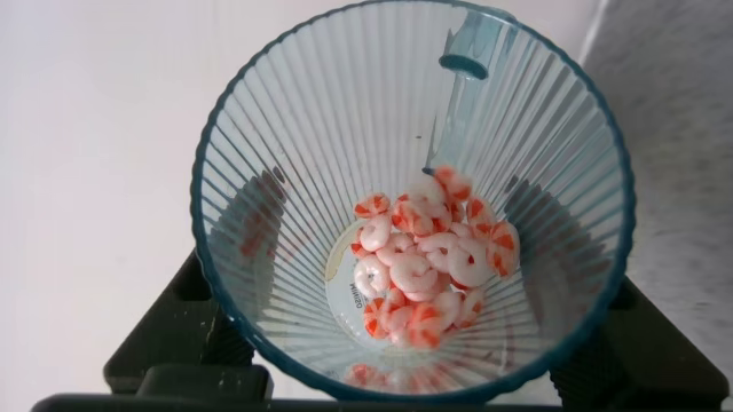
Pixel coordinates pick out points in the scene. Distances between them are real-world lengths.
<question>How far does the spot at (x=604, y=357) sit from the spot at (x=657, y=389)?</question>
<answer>Measured point to point, the spot at (x=657, y=389) and the spot at (x=604, y=357) are 0.9cm apart.</answer>
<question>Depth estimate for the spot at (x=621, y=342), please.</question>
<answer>The image puts the spot at (x=621, y=342) at a depth of 7.0cm.</answer>
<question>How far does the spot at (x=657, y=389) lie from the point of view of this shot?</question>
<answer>The spot at (x=657, y=389) lies at roughly 6.3cm from the camera.</answer>
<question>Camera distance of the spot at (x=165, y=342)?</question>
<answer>Seen from the camera, the spot at (x=165, y=342) lies at a depth of 7.1cm.</answer>
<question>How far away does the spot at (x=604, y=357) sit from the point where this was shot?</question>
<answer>The spot at (x=604, y=357) lies at roughly 7.1cm from the camera.</answer>
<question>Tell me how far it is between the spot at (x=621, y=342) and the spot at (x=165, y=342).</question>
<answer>Going straight from the spot at (x=621, y=342) to the spot at (x=165, y=342) covers 8.8cm.</answer>
